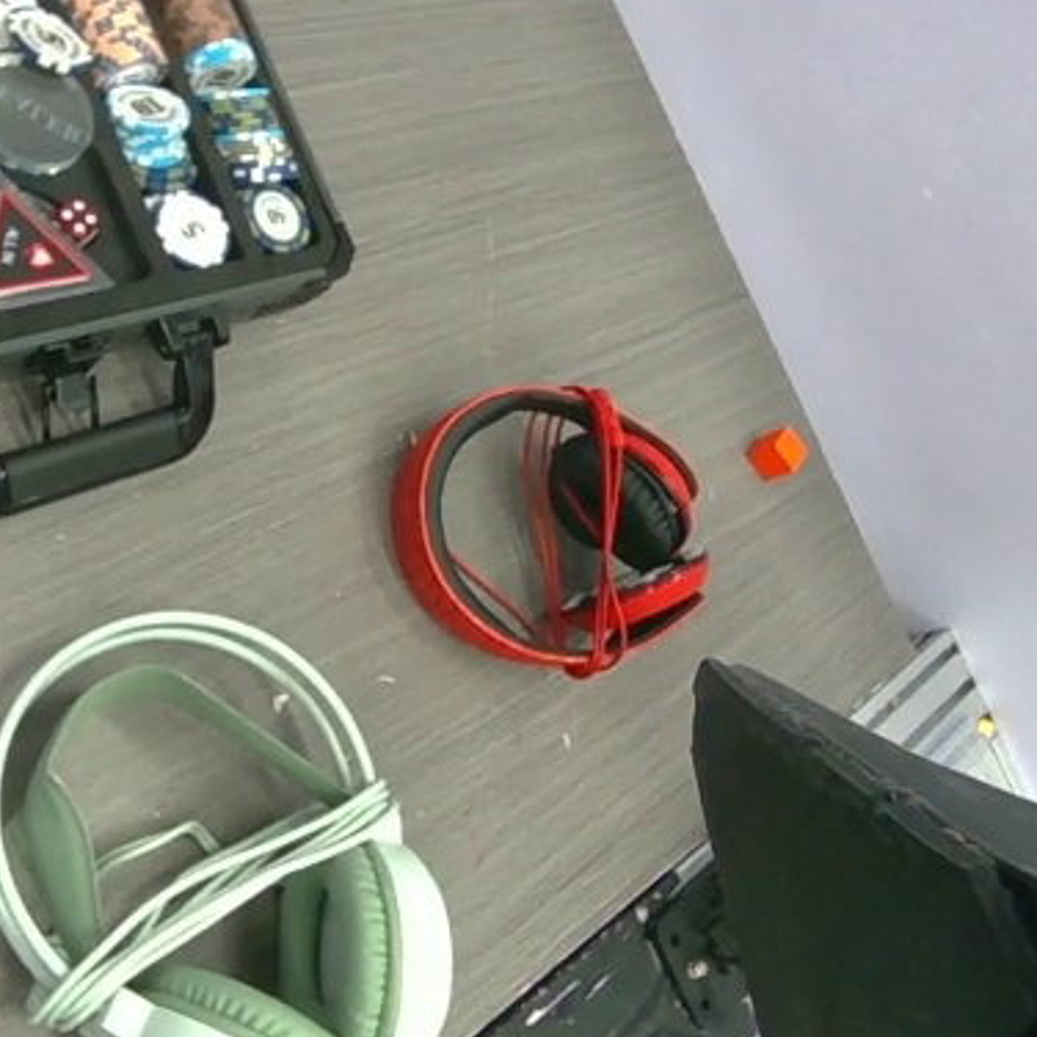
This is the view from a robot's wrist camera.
Input: Trading the positions of the red headphones at (605, 475) and the ear cup at (199, 994), which of them, the ear cup at (199, 994) or the red headphones at (605, 475), moves to the left? Answer in JSON.
Output: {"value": "the red headphones"}
Input: Suppose the ear cup at (199, 994) gets packed so it sits right over the red headphones at (605, 475). In the photo, does the ear cup at (199, 994) move left or right? Answer in JSON.
Output: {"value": "right"}
Input: Suppose a lens blur is added that grows stronger with distance from the camera. Which of the red headphones at (605, 475) or the ear cup at (199, 994) would be less blurred? Answer in JSON.
Output: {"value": "the ear cup"}
